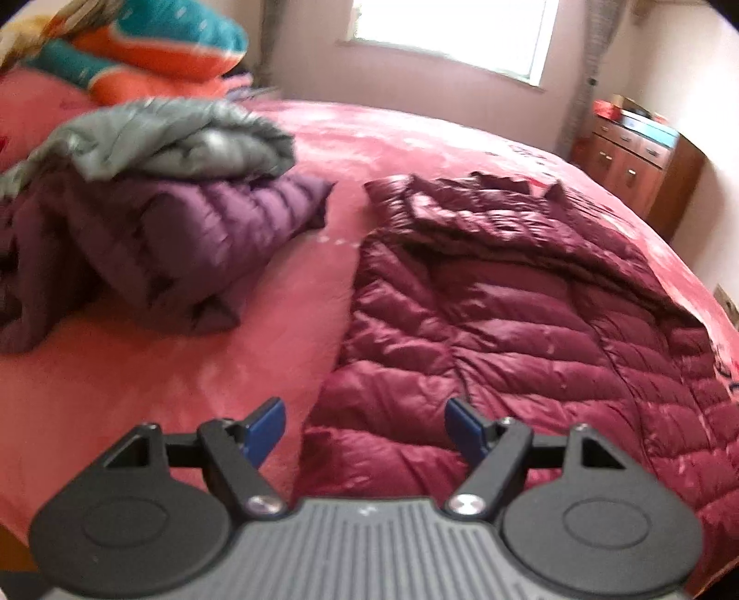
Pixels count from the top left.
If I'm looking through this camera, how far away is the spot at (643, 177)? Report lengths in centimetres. about 126 centimetres
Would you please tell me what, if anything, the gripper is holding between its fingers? The gripper isn't holding anything between its fingers.
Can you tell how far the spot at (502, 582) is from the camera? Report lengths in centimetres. about 4 centimetres
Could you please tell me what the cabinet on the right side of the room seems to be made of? The cabinet seems to be made of brown wood.
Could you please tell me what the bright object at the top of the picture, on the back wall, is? A window
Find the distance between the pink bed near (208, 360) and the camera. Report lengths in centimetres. about 23 centimetres
